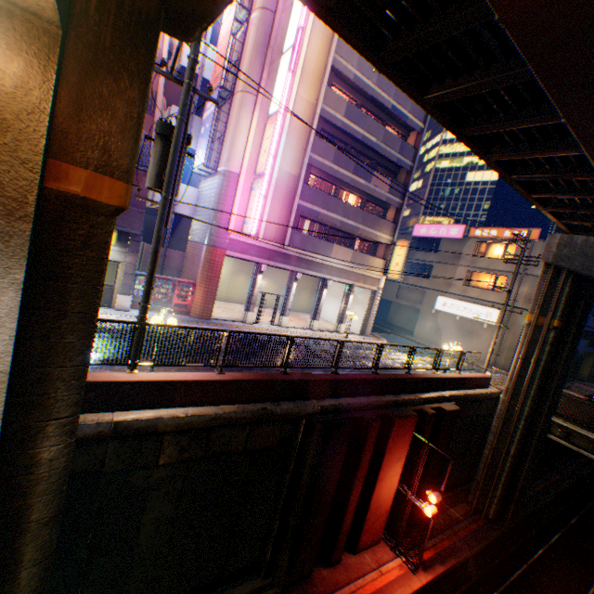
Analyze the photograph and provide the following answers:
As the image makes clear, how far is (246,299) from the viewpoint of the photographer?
27.9 meters

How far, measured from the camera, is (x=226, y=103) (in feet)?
61.6

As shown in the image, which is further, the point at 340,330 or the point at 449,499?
the point at 340,330

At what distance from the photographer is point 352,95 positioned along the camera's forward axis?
22.0 meters

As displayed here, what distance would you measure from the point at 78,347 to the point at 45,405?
0.88 m

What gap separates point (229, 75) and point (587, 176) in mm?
19807

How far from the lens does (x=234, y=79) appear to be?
18250mm

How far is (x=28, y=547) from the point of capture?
14.4 feet

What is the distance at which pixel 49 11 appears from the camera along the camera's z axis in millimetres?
2887

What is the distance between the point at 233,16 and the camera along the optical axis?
17.0m

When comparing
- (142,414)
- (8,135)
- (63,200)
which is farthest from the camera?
(142,414)

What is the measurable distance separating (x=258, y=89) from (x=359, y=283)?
15.3 metres

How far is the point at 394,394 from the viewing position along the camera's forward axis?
1279 cm

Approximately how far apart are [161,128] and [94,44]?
392cm

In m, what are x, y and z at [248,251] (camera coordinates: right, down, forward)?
(-3.12, -2.95, 19.05)

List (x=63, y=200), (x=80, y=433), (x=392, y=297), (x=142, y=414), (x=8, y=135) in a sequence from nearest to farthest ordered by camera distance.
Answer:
(x=8, y=135)
(x=63, y=200)
(x=80, y=433)
(x=142, y=414)
(x=392, y=297)

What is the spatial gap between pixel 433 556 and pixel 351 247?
1987 cm

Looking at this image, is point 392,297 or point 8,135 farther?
point 392,297

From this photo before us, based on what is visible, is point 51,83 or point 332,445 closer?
point 51,83

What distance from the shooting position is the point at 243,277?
89.6 ft

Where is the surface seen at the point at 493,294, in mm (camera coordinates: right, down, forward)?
(18362, -217, 27781)

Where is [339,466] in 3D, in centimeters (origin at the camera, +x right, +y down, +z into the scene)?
(146, 584, 1023)

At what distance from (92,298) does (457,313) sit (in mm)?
32141
